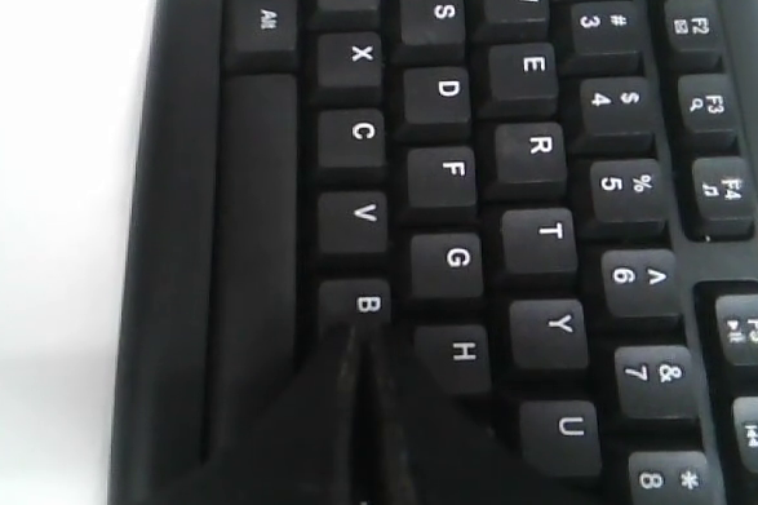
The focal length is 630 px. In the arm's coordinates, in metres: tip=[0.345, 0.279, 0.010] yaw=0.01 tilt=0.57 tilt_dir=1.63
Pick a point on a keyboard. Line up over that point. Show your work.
Keyboard: pixel (490, 149)
Spot straight below the gripper: (363, 402)
Gap right in the image ≈ 0.027 m
Gap up in the image ≈ 0.053 m
Image right, in the arm's axes = (cos(yaw), sin(yaw)) = (cos(0.01), sin(0.01)) = (1.000, 0.010)
Image up, in the arm's axes = (-sin(yaw), cos(yaw)) = (-0.010, 1.000)
Move = gap right · image right + gap up · image up = 0.027 · (1.000, 0.010) + 0.053 · (-0.010, 1.000) = (0.026, 0.053) m
Target = tip + move = (0.345, 0.279) + (0.026, 0.053) = (0.371, 0.332) m
Distance to move = √(0.026² + 0.053²) = 0.059 m
Already lined up (within 0.02 m)? 0.059 ≥ 0.02, so no
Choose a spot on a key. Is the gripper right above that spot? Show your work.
Key: pixel (262, 29)
Spot straight below the gripper: (363, 402)
Gap right in the image ≈ -0.023 m
Gap up in the image ≈ 0.082 m
Image right, in the arm's axes = (cos(yaw), sin(yaw)) = (cos(0.01), sin(0.01)) = (1.000, 0.010)
Image up, in the arm's axes = (-sin(yaw), cos(yaw)) = (-0.010, 1.000)
Move = gap right · image right + gap up · image up = -0.023 · (1.000, 0.010) + 0.082 · (-0.010, 1.000) = (-0.024, 0.082) m
Target = tip + move = (0.345, 0.279) + (-0.024, 0.082) = (0.321, 0.361) m
Distance to move = √((-0.024)² + 0.082²) = 0.085 m
Lined up (within 0.02 m)? 0.085 ≥ 0.02, so no
